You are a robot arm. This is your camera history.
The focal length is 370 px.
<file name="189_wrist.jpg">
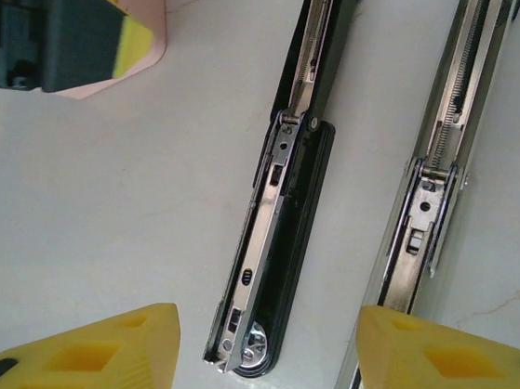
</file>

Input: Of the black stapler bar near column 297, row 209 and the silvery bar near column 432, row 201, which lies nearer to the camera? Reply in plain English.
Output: Of the black stapler bar near column 297, row 209 and the silvery bar near column 432, row 201, the camera is closer to the silvery bar.
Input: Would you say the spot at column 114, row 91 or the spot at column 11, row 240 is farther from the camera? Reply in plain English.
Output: Comparing the spot at column 11, row 240 and the spot at column 114, row 91, the more distant object is the spot at column 11, row 240.
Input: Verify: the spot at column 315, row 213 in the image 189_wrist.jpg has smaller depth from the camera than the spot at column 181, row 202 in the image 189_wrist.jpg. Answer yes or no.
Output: yes
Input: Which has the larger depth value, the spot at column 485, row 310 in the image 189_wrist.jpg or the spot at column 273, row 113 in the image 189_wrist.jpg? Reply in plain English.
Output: Ranking the spot at column 485, row 310 in the image 189_wrist.jpg and the spot at column 273, row 113 in the image 189_wrist.jpg by depth, the farther comes out as the spot at column 273, row 113 in the image 189_wrist.jpg.
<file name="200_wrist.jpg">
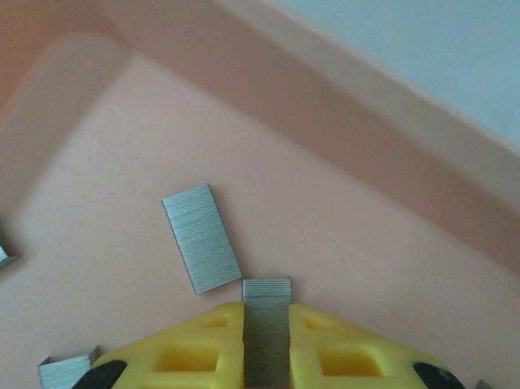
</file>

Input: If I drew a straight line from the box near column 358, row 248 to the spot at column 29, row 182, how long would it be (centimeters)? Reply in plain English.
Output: The straight-line distance between the box near column 358, row 248 and the spot at column 29, row 182 is 8.9 centimeters.
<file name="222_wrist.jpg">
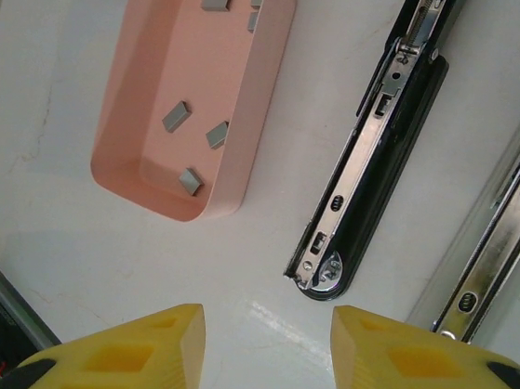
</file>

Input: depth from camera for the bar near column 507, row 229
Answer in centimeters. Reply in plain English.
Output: The camera is separated from the bar near column 507, row 229 by 15.1 centimeters.
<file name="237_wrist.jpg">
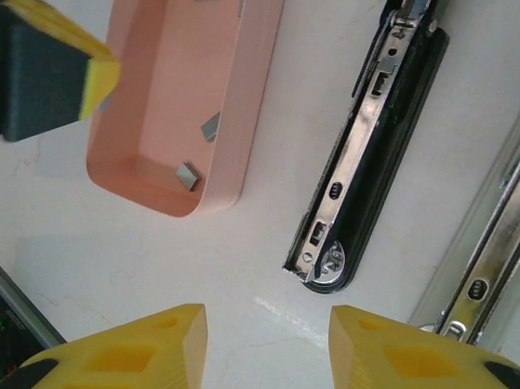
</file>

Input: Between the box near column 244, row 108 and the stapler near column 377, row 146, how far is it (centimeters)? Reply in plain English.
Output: Straight-line distance, the stapler near column 377, row 146 to the box near column 244, row 108: 8.5 centimeters.
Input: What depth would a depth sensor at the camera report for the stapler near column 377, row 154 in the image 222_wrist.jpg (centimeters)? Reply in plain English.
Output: The depth at the stapler near column 377, row 154 in the image 222_wrist.jpg is 18.7 centimeters.
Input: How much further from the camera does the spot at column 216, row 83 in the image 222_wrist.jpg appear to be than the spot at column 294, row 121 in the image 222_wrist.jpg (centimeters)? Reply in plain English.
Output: Measured from the camera, the spot at column 216, row 83 in the image 222_wrist.jpg sits behind the spot at column 294, row 121 in the image 222_wrist.jpg by 3.7 centimeters.
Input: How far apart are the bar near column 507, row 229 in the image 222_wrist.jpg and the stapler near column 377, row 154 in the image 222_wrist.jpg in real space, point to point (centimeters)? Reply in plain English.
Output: Measured point to point, the bar near column 507, row 229 in the image 222_wrist.jpg and the stapler near column 377, row 154 in the image 222_wrist.jpg are 6.6 centimeters apart.
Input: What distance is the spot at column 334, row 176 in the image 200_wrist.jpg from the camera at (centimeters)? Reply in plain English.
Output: The z-distance from the camera to the spot at column 334, row 176 in the image 200_wrist.jpg is 10.1 centimeters.
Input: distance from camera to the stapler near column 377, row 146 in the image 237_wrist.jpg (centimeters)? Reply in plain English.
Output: The distance between the lens and the stapler near column 377, row 146 in the image 237_wrist.jpg is 18.3 centimeters.
